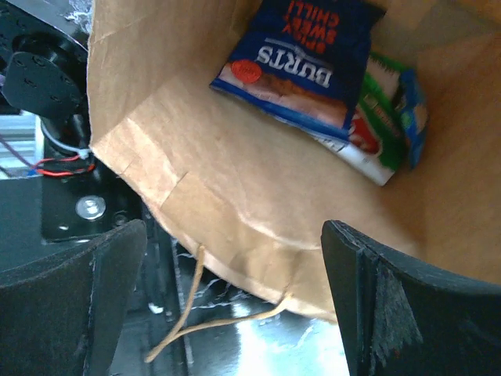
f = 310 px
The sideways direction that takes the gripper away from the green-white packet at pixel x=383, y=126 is left.
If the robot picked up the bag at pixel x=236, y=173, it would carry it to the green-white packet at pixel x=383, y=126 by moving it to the right in the frame.
